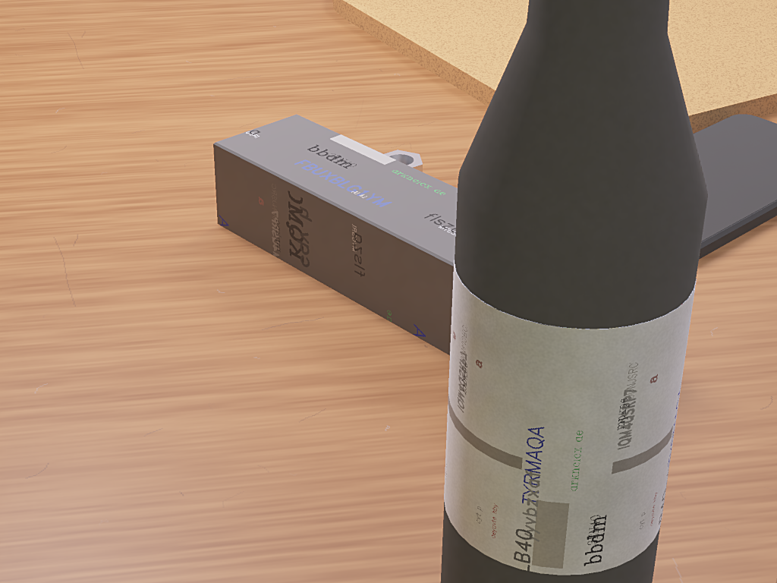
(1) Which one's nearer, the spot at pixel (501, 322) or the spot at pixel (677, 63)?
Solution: The spot at pixel (501, 322)
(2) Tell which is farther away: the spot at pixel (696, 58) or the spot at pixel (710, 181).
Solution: The spot at pixel (696, 58)
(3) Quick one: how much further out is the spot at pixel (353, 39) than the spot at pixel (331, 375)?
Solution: ~30 centimeters
